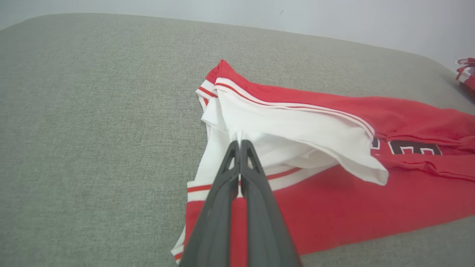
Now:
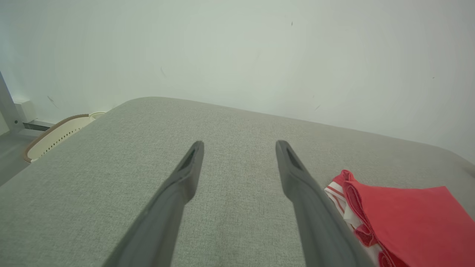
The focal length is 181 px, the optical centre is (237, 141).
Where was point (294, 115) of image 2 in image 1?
[254, 22]
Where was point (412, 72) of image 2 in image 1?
out of view
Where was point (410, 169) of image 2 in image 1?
[375, 72]
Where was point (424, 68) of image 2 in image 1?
out of view
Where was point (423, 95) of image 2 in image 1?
out of view
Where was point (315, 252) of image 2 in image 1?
on the gripper
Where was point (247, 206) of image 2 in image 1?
[119, 134]
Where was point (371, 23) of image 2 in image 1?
out of view
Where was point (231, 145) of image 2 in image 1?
[123, 57]
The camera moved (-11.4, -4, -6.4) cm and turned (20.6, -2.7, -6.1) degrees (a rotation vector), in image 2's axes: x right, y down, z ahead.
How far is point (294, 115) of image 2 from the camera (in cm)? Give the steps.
Same point in image 1: (254, 22)
Lens distortion: small
Corrected for the turn = (254, 22) rotated by (-20.6, 2.7, 6.1) degrees = (267, 102)
Shift in x = 267 − 294 = -27 px
Pixels from centre = 267 − 237 = 30 px
Depth = (focal length × move right − pixels from centre × move ahead) ÷ shift = (181 × (-11.4) − 30 × (-6.4)) ÷ (-27) = (-2063.4 − (-192)) ÷ (-27) = -1871.4 ÷ (-27) = 69.3 cm
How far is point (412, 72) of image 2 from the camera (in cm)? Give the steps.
Same point in image 1: out of view, so can't triangulate
Depth by eye ≈ 60.9 cm
